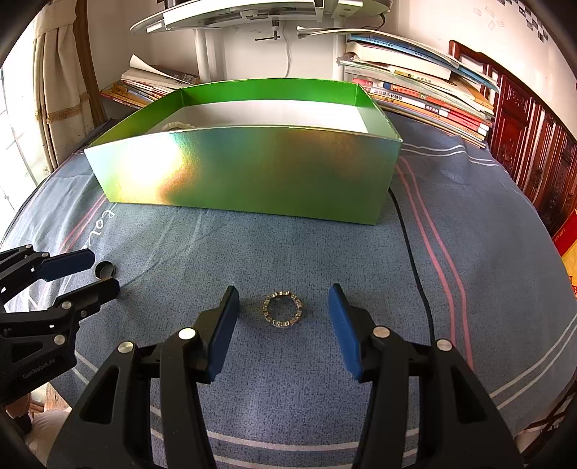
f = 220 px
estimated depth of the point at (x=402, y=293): 124 millimeters
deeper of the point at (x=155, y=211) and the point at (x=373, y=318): the point at (x=155, y=211)
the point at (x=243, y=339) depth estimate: 111 millimeters
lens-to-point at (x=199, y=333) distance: 74 millimeters
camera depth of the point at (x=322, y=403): 86 millimeters
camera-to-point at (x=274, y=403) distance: 87 millimeters
